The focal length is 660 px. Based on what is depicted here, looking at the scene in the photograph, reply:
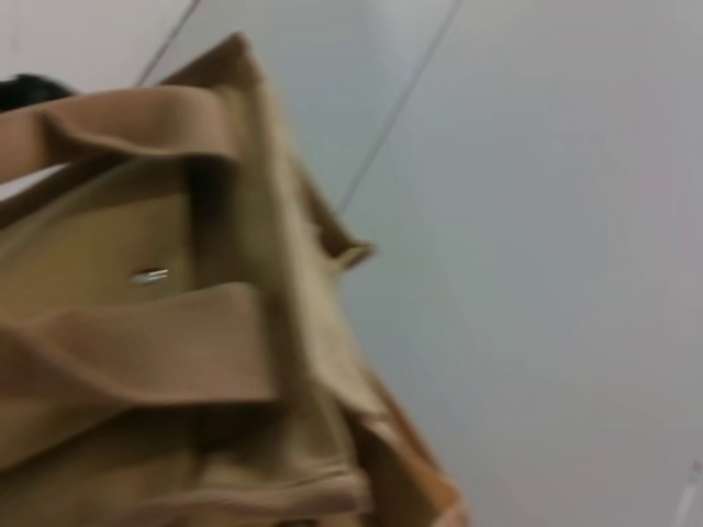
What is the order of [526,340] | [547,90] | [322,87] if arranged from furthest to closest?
1. [322,87]
2. [547,90]
3. [526,340]

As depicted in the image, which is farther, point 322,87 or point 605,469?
point 322,87

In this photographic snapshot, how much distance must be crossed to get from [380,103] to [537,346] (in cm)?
34.0

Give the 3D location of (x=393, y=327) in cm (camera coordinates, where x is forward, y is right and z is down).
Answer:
(61.5, 3.2, 5.8)

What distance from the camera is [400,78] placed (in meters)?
0.76

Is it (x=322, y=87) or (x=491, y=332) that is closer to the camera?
(x=491, y=332)

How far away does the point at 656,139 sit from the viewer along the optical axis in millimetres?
612

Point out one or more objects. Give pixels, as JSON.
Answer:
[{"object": "bag", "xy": [166, 363]}]

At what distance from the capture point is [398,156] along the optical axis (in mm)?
708

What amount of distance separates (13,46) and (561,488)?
762mm

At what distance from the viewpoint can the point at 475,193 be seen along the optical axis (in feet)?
2.15

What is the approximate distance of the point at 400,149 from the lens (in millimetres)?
711

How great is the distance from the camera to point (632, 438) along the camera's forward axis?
1.637ft

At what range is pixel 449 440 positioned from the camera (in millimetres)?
547

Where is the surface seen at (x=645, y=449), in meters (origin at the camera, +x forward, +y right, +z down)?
(0.492, 0.210, 0.135)

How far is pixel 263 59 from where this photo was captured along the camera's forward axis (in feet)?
2.79

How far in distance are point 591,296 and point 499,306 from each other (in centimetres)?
7.7

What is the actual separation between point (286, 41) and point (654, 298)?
552mm
